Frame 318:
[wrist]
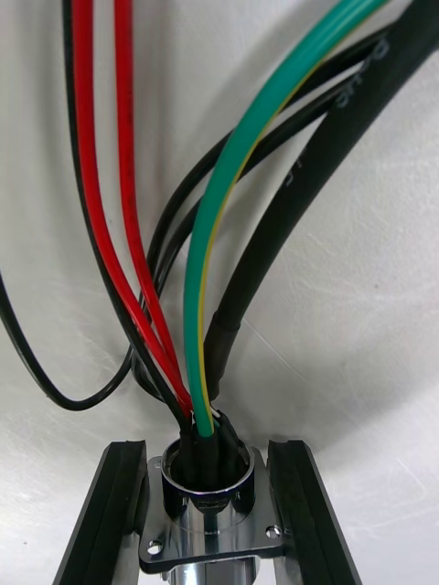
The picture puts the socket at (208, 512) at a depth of 0.081 metres.
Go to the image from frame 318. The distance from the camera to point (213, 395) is 0.082 metres.
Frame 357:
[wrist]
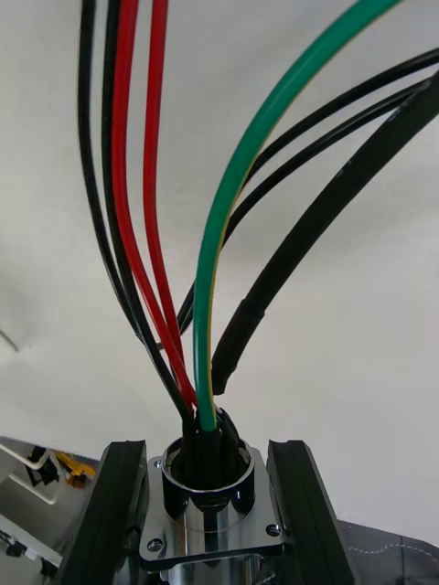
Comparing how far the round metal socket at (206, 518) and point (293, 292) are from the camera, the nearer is the round metal socket at (206, 518).
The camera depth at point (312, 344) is 0.179 metres.
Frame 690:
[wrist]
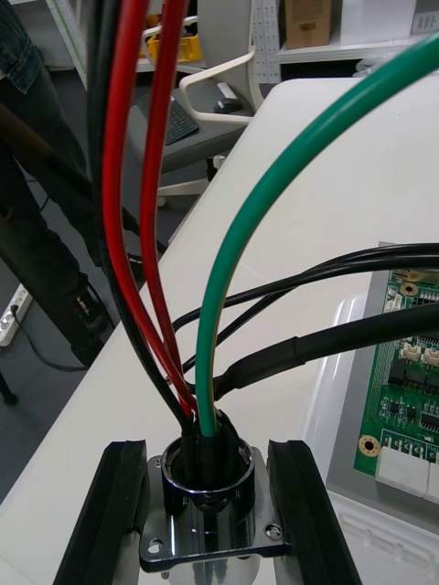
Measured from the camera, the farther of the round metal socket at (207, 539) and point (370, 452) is point (370, 452).
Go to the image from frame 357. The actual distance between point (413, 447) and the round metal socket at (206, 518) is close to 0.160 metres.
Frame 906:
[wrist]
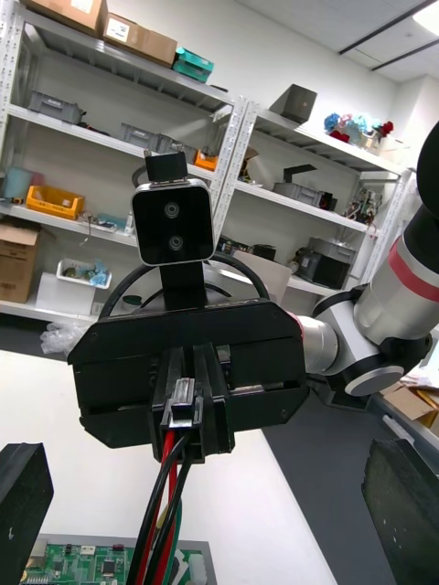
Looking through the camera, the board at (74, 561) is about 0.304 metres away.
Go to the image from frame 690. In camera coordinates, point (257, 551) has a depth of 0.081 metres.
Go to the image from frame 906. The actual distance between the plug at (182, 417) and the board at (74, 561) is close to 0.284 metres.
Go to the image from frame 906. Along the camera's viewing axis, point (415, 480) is 0.087 metres out.
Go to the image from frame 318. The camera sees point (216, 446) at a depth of 0.084 metres.
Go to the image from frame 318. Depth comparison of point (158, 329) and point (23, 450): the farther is point (23, 450).
